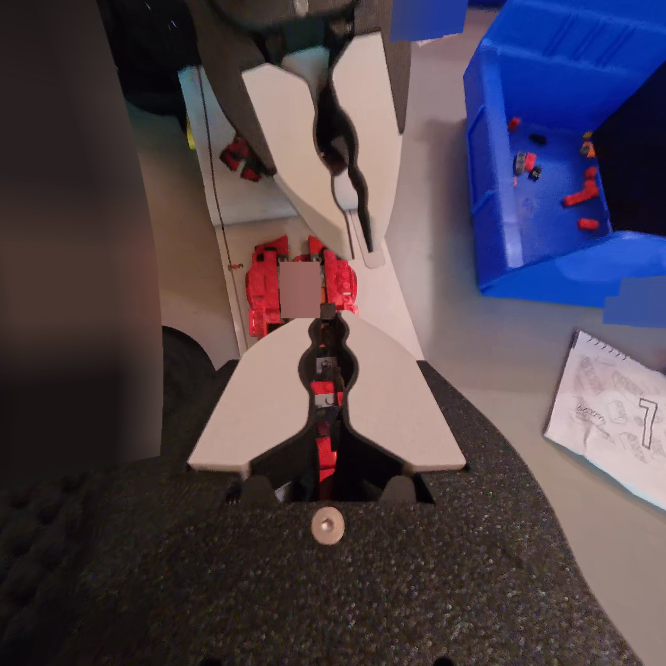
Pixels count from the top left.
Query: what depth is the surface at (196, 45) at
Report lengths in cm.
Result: Around 17.9 centimeters.
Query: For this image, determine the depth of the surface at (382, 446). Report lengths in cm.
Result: 6.7 centimeters.
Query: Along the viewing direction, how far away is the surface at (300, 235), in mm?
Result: About 215 millimeters from the camera.
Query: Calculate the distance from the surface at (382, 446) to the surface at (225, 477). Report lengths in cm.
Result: Looks like 3.6 centimeters.
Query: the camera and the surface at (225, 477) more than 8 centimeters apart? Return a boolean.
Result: False
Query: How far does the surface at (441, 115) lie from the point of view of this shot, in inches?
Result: I'd say 10.5 inches.
